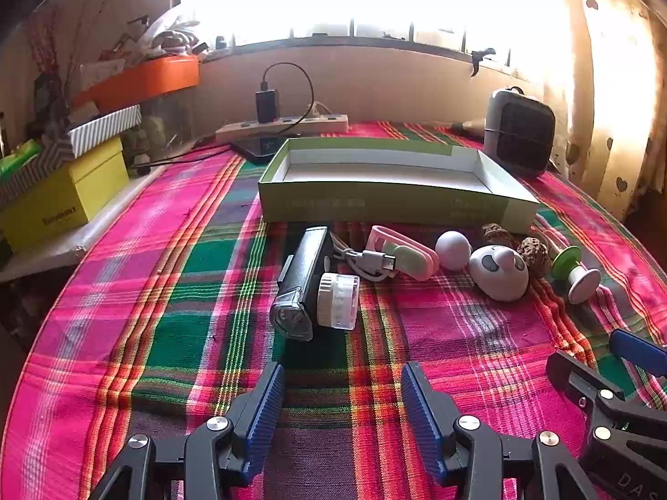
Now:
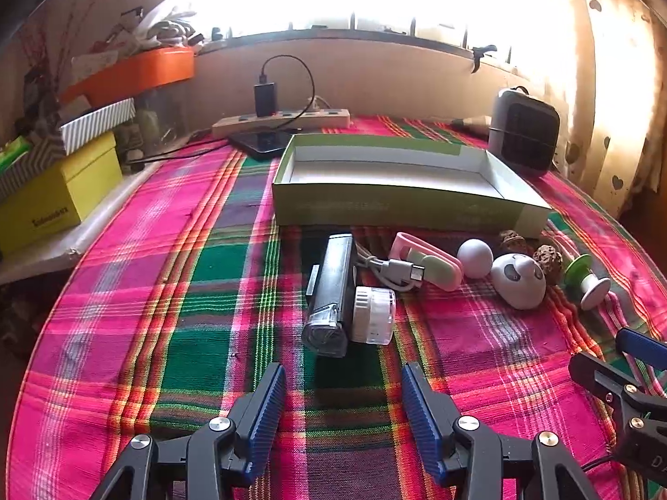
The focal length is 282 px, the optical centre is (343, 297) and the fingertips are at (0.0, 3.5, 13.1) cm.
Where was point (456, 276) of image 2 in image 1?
[428, 265]
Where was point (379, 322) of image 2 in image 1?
[342, 306]
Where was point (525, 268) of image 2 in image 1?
[504, 258]
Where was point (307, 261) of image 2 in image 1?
[287, 253]
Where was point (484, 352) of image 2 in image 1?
[455, 341]
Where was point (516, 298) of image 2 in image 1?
[495, 289]
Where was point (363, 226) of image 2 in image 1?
[348, 221]
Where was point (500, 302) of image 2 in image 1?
[478, 293]
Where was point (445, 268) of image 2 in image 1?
[417, 257]
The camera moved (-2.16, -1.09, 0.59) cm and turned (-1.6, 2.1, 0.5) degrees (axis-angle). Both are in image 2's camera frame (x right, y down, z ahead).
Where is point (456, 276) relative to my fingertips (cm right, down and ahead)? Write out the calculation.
In image 1: (428, 265)
Lens distortion: too large to triangulate
Depth by eye ≈ 14.9 cm
Right of the camera ≈ 6.4 cm
Down from the camera ≈ -1.2 cm
Offset = (right, down, depth) - fingertips = (6.4, -1.2, 14.9) - (0.0, 3.5, 13.1) = (6.4, -4.7, 1.8) cm
Would closing now pinch that exact spot? no
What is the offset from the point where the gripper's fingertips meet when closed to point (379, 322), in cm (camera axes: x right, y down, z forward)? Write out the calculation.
In image 1: (342, 306)
Lens distortion: small
With the camera's turn undone = (342, 306) rotated by (1.6, -2.1, -0.5) degrees = (332, 298)
Disparity in x = 332 - 379 = -47 px
Pixels from centre = 332 - 343 = -11 px
Depth = (focal length * move right - pixels from centre * move ahead) / disparity = (282 * (-2.16) - (-11) * 0.59) / (-47) = (-609.12 - (-6.49)) / (-47) = -602.63 / (-47) = 12.8 cm
Right of the camera = (x - centre x) * depth / focal length = (379 - 343) * 12.8 / 282 = 1.6 cm
Down from the camera = (y - centre y) * depth / focal length = (322 - 297) * 12.8 / 282 = 1.1 cm
Offset = (right, down, depth) - fingertips = (1.6, 1.1, 12.8) - (0.0, 3.5, 13.1) = (1.6, -2.4, -0.3) cm
Would closing now pinch that exact spot? no
